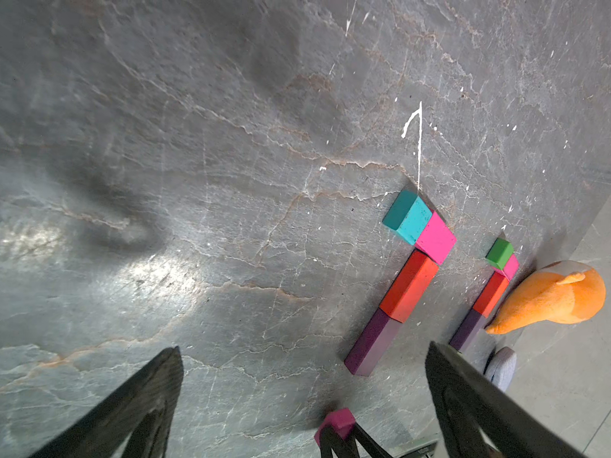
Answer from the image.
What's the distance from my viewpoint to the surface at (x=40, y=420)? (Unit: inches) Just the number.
4.7

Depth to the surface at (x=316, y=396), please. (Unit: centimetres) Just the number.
24.0

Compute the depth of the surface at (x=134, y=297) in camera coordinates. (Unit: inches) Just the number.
4.8

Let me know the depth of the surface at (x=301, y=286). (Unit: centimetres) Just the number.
17.6

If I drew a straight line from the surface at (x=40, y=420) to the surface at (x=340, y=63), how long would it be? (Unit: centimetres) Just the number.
21.4

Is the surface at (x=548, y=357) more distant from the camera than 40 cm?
yes

